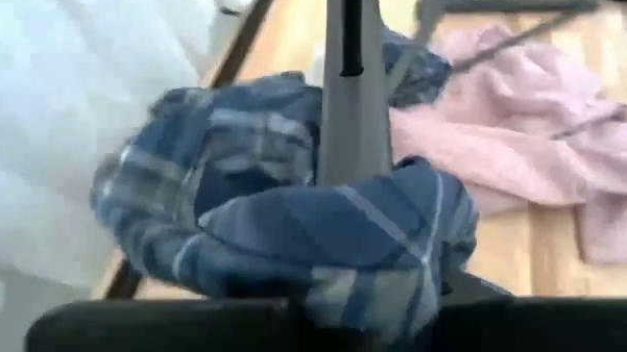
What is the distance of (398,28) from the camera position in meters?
0.553

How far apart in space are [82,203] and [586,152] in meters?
0.545

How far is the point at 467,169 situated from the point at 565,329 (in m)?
0.366

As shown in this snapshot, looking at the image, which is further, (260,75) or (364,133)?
(260,75)

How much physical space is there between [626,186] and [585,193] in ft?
0.114

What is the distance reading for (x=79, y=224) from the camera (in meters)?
0.348

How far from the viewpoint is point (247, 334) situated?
0.116 ft

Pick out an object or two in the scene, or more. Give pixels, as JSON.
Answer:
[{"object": "grey hanger bar", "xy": [355, 85]}]

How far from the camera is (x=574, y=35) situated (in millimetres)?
537

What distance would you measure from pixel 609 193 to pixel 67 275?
1.874ft

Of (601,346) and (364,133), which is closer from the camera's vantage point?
(601,346)

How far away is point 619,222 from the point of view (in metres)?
0.352

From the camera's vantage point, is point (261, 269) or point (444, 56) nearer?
point (261, 269)

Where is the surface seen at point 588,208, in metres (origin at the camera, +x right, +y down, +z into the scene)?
(0.301, 0.036, 0.363)

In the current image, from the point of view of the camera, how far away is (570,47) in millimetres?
523

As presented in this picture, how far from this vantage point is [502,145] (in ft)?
1.262

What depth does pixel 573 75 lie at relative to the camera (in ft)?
1.491

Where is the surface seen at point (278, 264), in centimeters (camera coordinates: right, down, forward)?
(-0.7, 1.6, 6.3)
